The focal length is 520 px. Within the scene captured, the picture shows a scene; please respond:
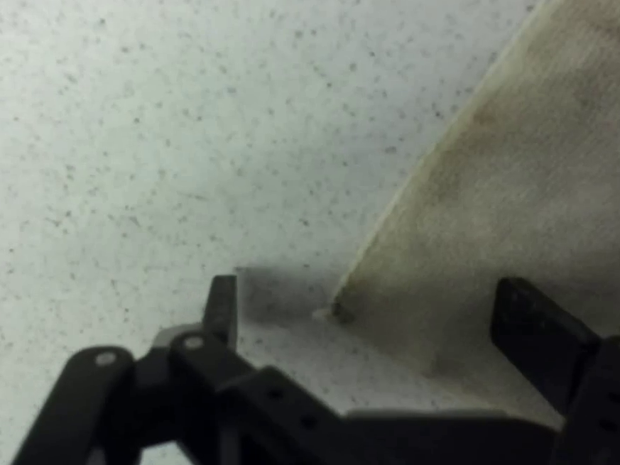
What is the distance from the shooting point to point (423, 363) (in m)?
0.175

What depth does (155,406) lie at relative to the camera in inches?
4.38

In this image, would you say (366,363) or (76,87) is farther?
(366,363)

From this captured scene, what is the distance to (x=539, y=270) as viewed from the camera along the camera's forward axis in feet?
0.532

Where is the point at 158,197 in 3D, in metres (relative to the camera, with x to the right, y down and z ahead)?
(-0.048, -0.011, 0.159)

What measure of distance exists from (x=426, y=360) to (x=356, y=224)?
0.052m

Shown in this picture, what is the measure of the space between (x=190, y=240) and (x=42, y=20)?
0.251ft

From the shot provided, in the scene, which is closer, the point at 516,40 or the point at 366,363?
the point at 516,40

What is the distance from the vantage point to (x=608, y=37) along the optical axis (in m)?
0.140

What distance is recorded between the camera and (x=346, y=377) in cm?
17.8

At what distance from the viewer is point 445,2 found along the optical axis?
0.139 metres

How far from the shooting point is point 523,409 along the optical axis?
0.178 metres

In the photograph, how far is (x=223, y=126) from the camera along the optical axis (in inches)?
5.95

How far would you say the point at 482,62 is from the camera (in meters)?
0.143

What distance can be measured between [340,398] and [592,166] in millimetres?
105

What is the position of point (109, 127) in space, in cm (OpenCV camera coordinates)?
(-6.1, -3.2, 15.2)

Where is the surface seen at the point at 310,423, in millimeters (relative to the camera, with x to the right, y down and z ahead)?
(0, 31, 86)

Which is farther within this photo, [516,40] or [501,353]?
[501,353]

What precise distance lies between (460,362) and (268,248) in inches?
2.86

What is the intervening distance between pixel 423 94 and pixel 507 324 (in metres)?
0.070

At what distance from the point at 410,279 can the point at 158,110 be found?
9.2cm
